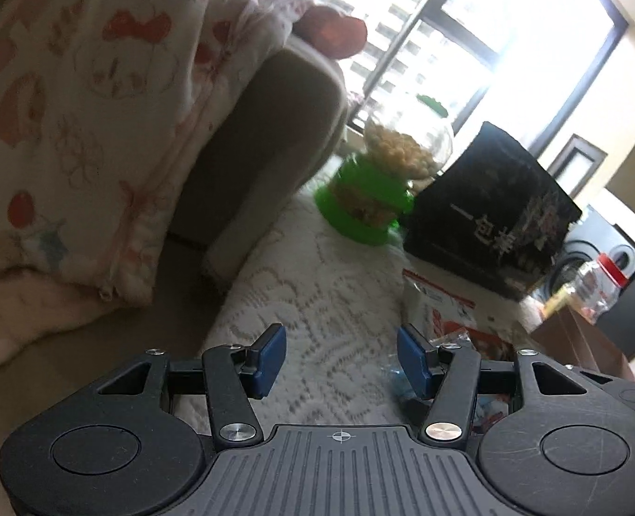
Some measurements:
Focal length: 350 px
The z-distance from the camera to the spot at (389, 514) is 1.7 in.
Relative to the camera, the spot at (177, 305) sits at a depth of 10.6 in.
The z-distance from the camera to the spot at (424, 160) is 12.0 in.
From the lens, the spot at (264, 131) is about 10.9 in away.
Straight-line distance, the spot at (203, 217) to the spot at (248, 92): 4.5 in.
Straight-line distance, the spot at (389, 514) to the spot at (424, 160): 12.0 in.
